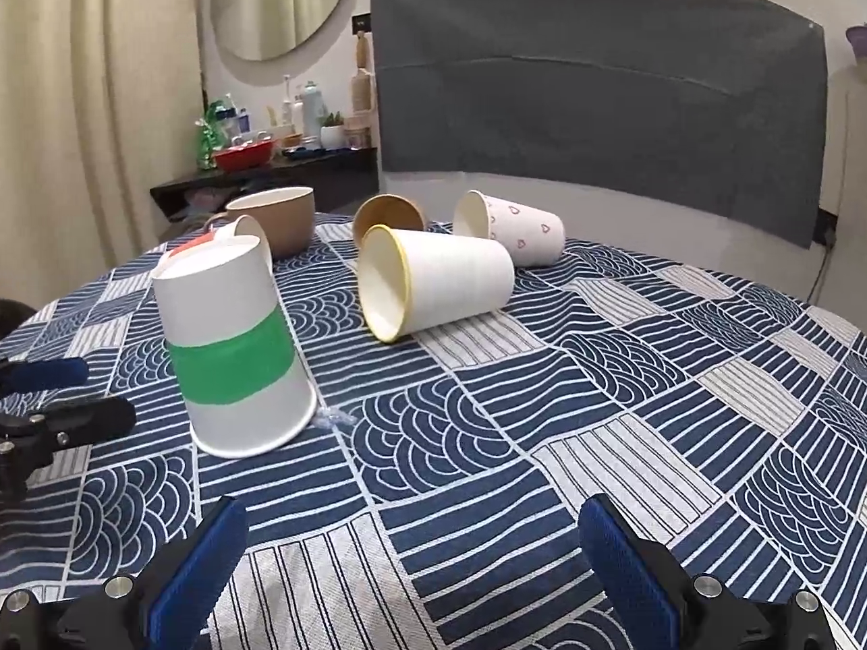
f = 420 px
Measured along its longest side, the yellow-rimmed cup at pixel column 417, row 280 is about 10.5 cm.
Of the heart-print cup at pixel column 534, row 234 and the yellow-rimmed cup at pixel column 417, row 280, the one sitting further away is the heart-print cup.
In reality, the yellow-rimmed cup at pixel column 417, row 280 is 6.0 cm wide.
